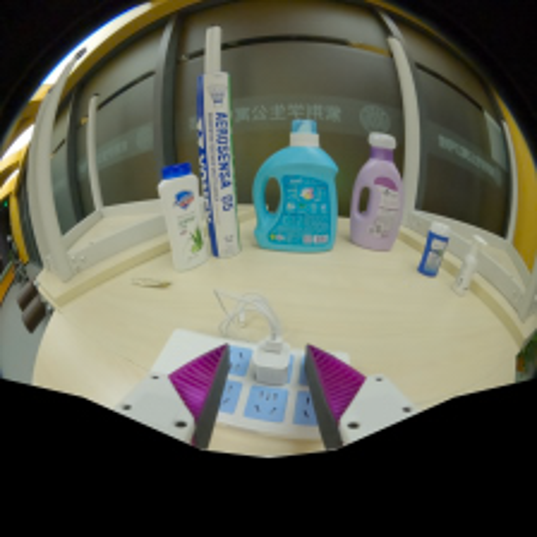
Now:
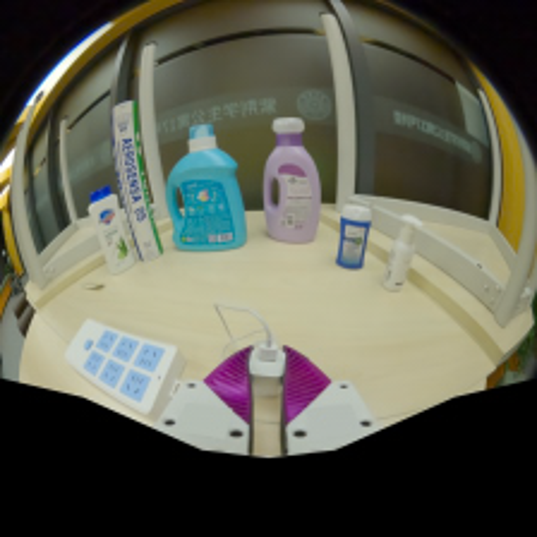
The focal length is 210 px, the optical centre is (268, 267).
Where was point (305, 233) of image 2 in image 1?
[388, 242]
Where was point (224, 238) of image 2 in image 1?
[319, 240]
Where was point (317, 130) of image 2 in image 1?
hidden
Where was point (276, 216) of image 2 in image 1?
[365, 224]
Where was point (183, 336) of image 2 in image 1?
[323, 341]
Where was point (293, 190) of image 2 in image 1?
[385, 201]
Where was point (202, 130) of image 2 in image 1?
[306, 126]
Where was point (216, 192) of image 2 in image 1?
[322, 192]
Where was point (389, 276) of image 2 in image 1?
[461, 283]
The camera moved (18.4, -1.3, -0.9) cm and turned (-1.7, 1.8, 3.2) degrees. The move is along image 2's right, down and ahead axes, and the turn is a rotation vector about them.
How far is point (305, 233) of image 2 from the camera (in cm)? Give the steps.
Match in image 1: (388, 242)
Lens distortion: too large to triangulate
Depth ~ 45.4 cm
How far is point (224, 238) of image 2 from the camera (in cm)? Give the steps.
Match in image 1: (319, 240)
Lens distortion: small
Without the rotation = (319, 240) rotated by (1.7, -1.8, -3.2) degrees = (311, 231)
Disparity in x = 311 - 224 = 87 px
Pixels from centre = 311 - 268 = 43 px
Depth = (focal length * move right - pixels from centre * move ahead) / disparity = (210 * 18.4 - 43 * (-0.9)) / 87 = (3864 - (-38.7)) / 87 = 3902.7 / 87 = 44.9 cm
